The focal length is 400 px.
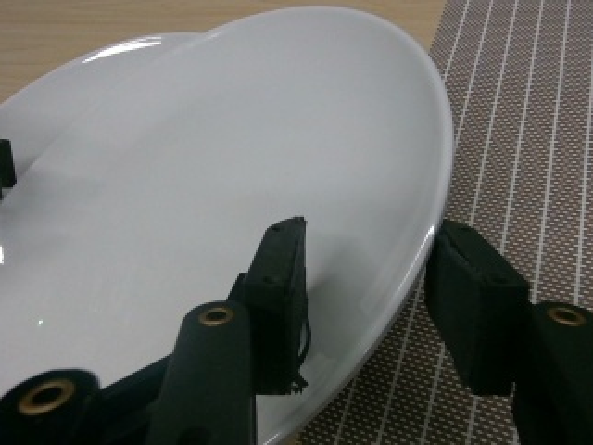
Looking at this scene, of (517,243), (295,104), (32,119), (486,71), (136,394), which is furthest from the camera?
(32,119)

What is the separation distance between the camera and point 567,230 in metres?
0.140

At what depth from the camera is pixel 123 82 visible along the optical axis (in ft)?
0.684

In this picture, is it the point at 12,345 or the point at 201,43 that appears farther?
the point at 201,43

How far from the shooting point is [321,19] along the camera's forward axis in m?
0.162

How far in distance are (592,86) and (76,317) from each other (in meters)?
0.241

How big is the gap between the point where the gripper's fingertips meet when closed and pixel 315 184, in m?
0.038

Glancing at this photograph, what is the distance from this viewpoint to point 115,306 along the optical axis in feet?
0.548

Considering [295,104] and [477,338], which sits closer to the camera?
[477,338]

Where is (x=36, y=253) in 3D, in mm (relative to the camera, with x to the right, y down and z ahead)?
(-113, 13, 186)

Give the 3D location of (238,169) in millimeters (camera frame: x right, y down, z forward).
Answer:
(-24, -22, 173)

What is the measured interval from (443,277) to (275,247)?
3.6 centimetres

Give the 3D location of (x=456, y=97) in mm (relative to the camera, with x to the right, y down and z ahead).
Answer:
(77, -60, 186)

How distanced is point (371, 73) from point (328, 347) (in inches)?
3.64

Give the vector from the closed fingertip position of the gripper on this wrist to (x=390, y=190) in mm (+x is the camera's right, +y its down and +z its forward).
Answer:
(7, -15, -4)

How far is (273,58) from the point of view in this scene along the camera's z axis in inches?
6.95

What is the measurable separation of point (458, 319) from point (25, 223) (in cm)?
19.4

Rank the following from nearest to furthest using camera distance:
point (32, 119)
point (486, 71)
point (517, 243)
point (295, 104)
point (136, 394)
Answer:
point (136, 394), point (517, 243), point (295, 104), point (486, 71), point (32, 119)

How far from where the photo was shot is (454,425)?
121mm

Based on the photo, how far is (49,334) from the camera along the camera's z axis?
0.165 meters

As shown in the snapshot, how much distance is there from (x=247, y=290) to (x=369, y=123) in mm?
79

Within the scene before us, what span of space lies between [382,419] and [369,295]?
60 mm

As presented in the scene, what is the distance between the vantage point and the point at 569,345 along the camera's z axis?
5.7 centimetres

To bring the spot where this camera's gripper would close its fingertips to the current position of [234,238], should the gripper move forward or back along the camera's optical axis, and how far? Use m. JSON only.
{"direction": "forward", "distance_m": 0.047}

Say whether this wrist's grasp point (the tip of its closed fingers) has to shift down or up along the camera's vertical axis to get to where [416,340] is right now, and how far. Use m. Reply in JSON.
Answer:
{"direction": "down", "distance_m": 0.035}

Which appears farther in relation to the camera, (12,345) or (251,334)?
(12,345)

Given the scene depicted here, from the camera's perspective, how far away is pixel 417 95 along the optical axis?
11.0cm
